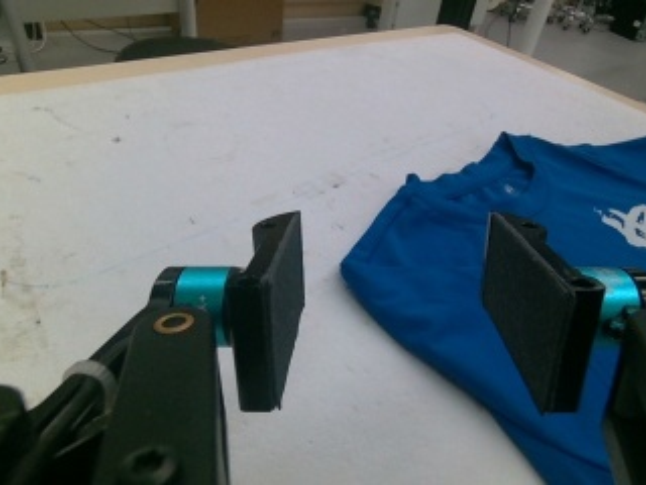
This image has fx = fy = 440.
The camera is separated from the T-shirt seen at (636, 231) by 29.2 cm.
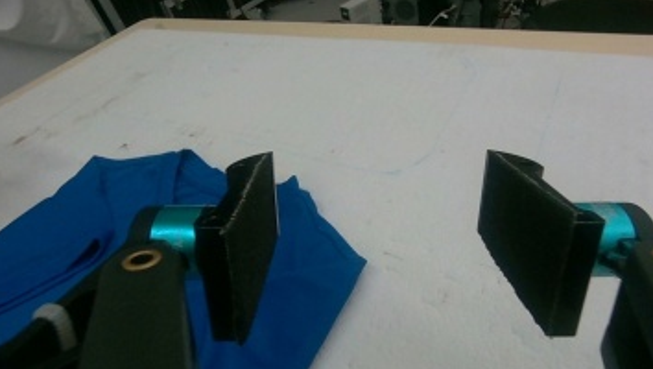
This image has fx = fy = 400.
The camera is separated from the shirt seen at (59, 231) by 32.5 cm.
